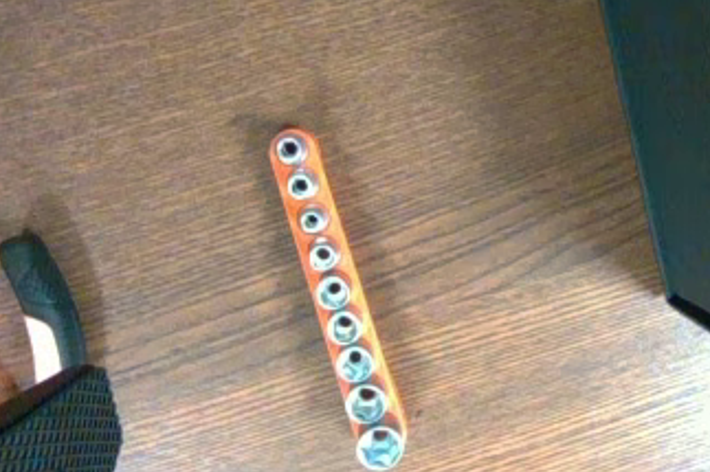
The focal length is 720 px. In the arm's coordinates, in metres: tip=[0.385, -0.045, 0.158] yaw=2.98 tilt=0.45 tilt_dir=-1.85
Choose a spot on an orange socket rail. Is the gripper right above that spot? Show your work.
Orange socket rail: pixel (295, 156)
Spot straight below the gripper: (426, 237)
Offset right in the picture: about -0.044 m
Offset up in the picture: about 0.029 m
Picture right, in the arm's axes = (cos(yaw), sin(yaw)) = (cos(2.98), sin(2.98)) = (-0.987, 0.161)
Picture up, in the arm's axes = (-sin(yaw), cos(yaw)) = (-0.161, -0.987)
Move = offset right * picture right + offset up * picture up = -0.044 * (-0.987, 0.161) + 0.029 * (-0.161, -0.987) = (0.039, -0.036) m
Goal = tip + move = (0.385, -0.045) + (0.039, -0.036) = (0.424, -0.081) m
Length of the move = sqrt(0.039^2 + (-0.036)^2) = 0.053 m
Lined up (within 0.02 m)? 0.053 >= 0.02, so no
